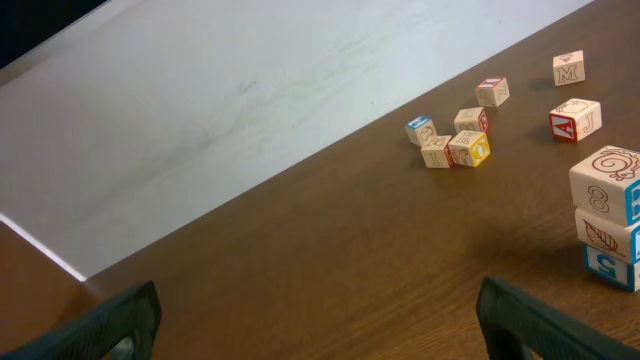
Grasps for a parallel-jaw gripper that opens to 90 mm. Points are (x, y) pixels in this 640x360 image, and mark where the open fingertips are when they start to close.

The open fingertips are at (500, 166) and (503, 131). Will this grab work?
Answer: No

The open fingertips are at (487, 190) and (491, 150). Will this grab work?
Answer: No

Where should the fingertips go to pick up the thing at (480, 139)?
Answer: [[417, 164], [490, 160]]

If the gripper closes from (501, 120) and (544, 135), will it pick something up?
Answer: No

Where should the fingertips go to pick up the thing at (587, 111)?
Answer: [[546, 118], [614, 133]]

